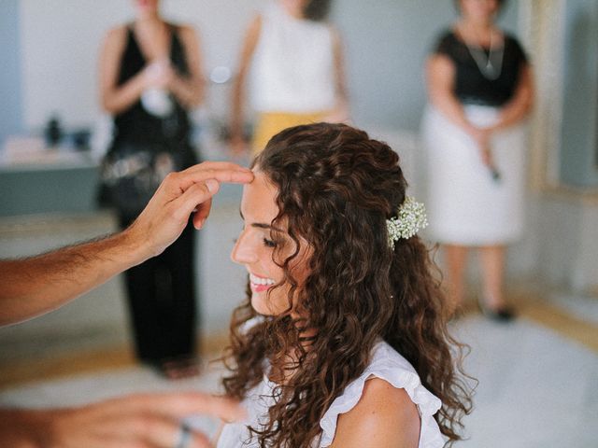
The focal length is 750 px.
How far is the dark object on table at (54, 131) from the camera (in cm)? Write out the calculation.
Opposite edges: (50, 117), (56, 146)
True span ≈ 15.1 cm
Span in the image = √((56 − 50)² + (146 − 117)²) = 30 px
Distance = focal length × true span / span in the image = 750 × 15.1 / 30 = 377.5 cm
